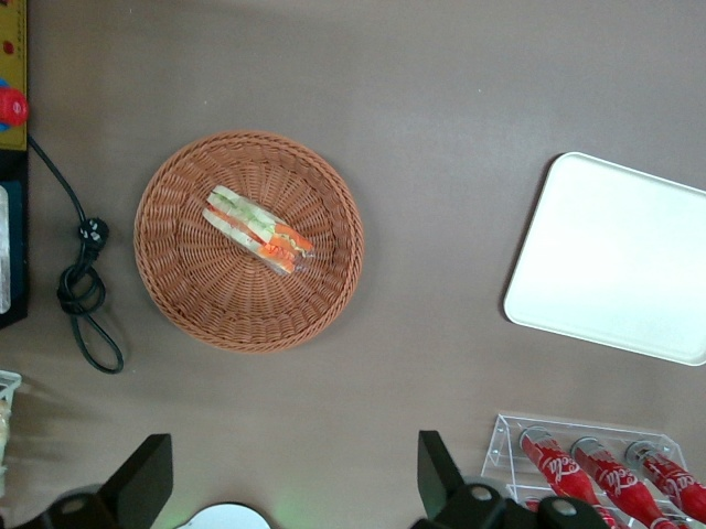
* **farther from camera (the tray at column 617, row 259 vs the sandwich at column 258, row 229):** tray
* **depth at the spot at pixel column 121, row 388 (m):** 0.64
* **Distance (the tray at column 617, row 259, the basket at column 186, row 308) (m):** 0.64
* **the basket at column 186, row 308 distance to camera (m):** 0.58
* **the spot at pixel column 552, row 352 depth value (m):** 0.68
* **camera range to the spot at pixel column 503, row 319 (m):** 0.66
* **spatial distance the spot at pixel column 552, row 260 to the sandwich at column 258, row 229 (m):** 0.44
